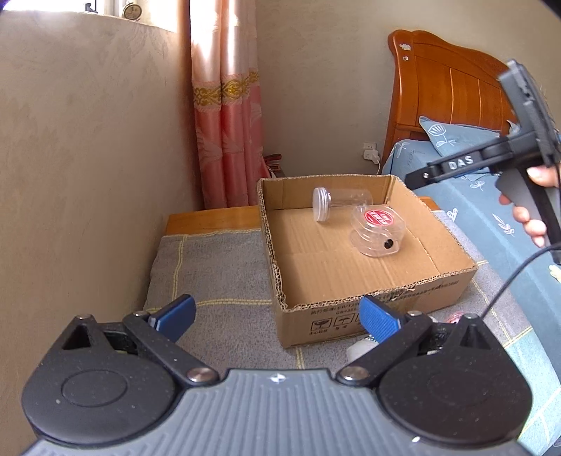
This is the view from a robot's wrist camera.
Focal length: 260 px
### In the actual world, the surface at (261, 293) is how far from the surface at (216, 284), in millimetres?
My estimate is 61 mm.

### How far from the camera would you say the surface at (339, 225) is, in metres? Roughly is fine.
About 0.42 m from the camera.

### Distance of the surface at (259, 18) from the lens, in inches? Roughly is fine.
Looks like 36 in.

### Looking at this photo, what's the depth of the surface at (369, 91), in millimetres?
The depth is 1187 mm.

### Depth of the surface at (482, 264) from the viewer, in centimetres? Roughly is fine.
Around 36 cm.

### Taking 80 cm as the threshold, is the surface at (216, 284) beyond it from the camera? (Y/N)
N

